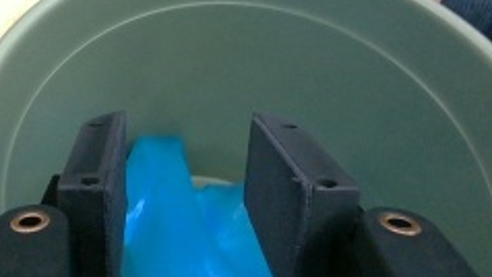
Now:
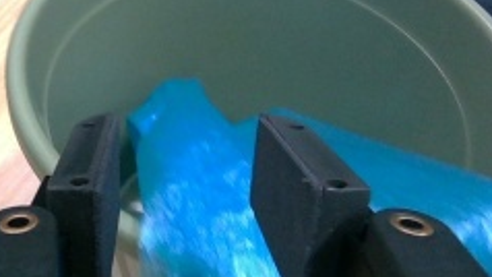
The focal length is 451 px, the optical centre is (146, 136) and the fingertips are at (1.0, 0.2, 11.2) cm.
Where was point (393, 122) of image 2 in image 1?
[399, 170]
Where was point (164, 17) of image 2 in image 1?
[140, 56]
